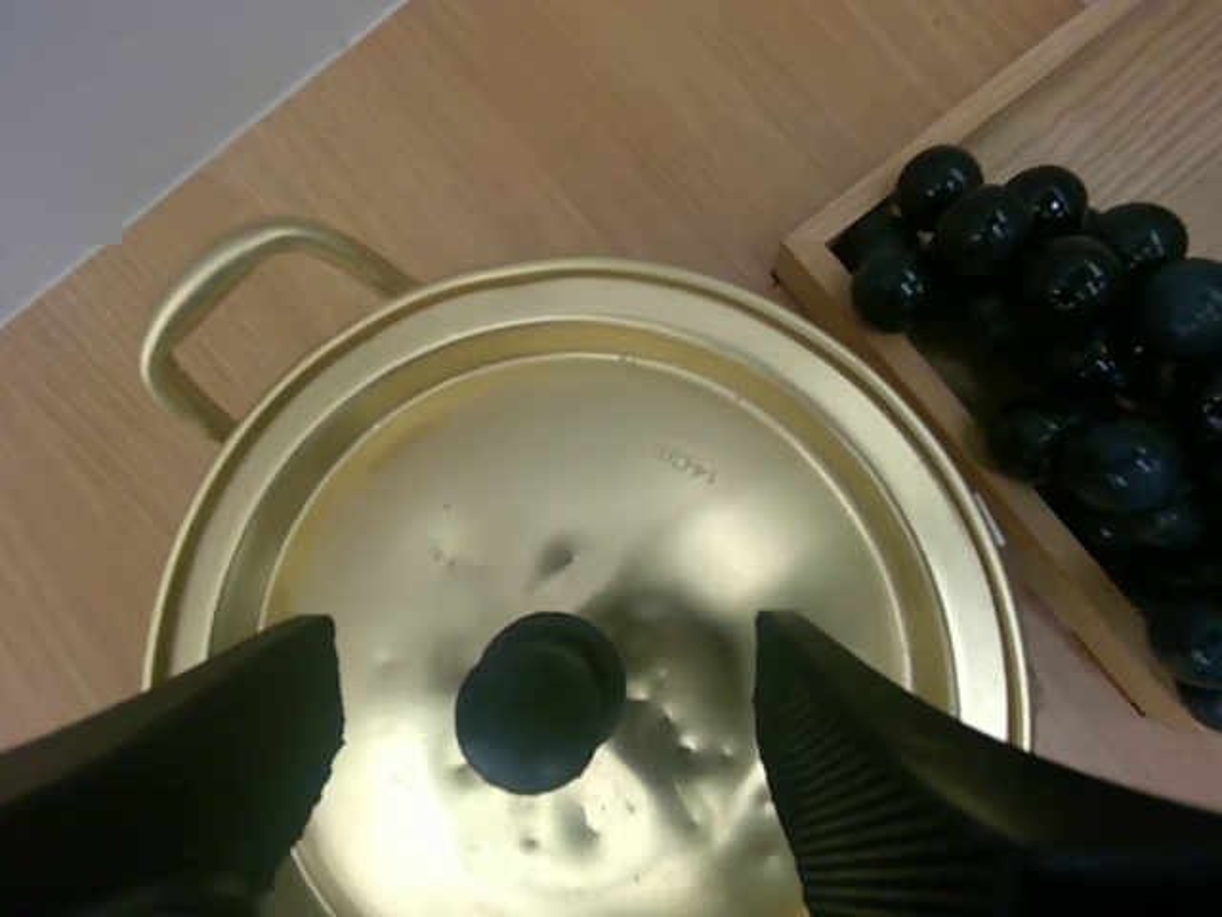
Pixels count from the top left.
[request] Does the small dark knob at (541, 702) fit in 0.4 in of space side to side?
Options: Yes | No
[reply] No
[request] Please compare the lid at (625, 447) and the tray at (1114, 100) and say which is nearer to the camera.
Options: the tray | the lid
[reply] the lid
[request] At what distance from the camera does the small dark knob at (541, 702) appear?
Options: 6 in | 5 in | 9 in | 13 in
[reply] 5 in
